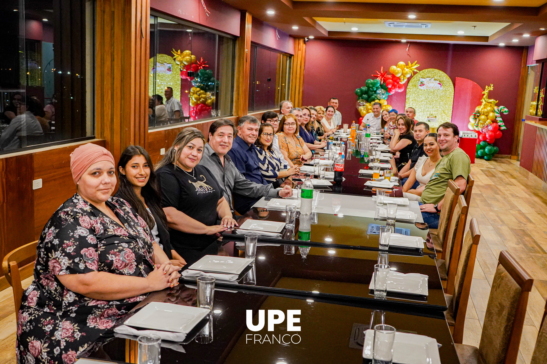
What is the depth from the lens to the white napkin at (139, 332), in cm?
144.4
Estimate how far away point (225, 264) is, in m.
2.057
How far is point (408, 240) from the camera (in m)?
2.543
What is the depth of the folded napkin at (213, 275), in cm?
194.0
